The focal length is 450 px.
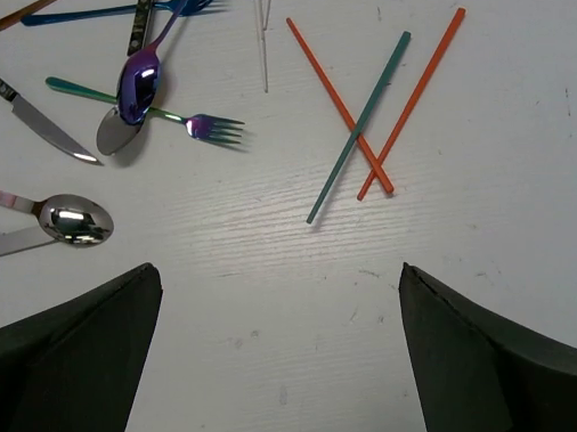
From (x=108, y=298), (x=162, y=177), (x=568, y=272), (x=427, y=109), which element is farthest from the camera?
(x=162, y=177)

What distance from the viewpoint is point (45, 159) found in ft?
1.369

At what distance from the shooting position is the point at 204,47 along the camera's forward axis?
0.415 meters

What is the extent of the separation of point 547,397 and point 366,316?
0.286m

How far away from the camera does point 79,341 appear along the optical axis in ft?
0.311

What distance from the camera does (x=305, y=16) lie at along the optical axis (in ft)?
1.329

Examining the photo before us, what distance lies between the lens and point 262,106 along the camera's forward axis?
393 millimetres

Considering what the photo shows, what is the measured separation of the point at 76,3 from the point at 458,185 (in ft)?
1.326

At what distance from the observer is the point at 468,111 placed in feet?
1.190

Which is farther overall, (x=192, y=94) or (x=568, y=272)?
(x=192, y=94)

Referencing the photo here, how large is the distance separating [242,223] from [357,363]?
0.144 metres

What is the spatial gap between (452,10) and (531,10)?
0.213 ft

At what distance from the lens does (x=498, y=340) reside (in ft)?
0.278

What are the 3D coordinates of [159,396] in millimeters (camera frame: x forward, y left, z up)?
(355, 104, -144)

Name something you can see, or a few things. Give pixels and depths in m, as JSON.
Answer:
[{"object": "small fork", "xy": [206, 125], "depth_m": 0.395}, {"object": "blue fork", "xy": [115, 13], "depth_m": 0.438}, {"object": "iridescent spoon", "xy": [139, 83], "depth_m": 0.395}]

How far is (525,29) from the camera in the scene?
1.212ft

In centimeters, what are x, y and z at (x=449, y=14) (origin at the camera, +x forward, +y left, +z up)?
(38.3, -13.9, 17.4)

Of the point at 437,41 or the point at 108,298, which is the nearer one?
the point at 108,298
